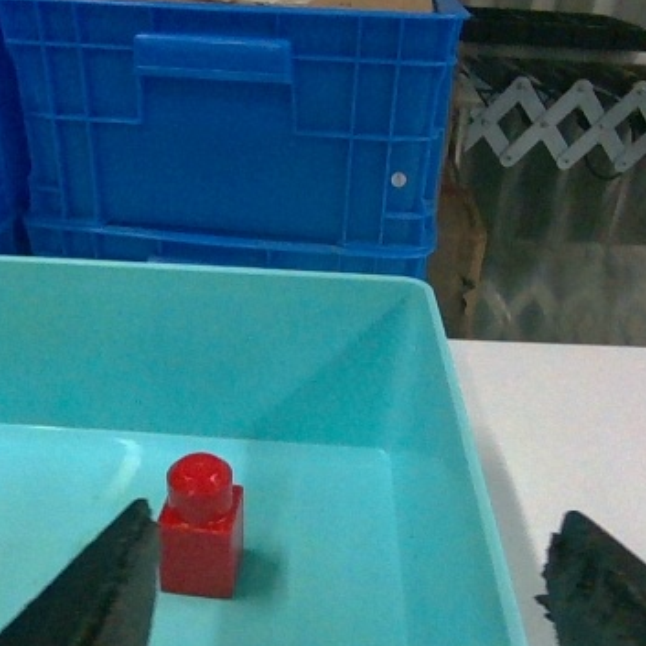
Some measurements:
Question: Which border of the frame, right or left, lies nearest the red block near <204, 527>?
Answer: Left

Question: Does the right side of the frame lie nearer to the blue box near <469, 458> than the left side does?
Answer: Yes

